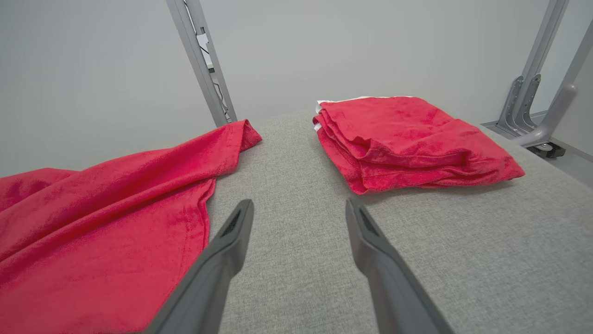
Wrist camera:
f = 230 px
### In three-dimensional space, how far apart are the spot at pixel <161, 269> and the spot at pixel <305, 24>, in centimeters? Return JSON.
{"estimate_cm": 61.5}

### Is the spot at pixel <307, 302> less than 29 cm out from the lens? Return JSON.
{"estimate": true}

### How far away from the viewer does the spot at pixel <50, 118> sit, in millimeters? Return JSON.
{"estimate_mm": 591}

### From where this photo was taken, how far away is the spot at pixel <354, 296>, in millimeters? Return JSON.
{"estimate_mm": 140}

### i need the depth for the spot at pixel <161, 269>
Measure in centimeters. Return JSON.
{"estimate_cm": 17.0}

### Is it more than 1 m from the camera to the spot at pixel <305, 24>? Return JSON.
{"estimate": false}

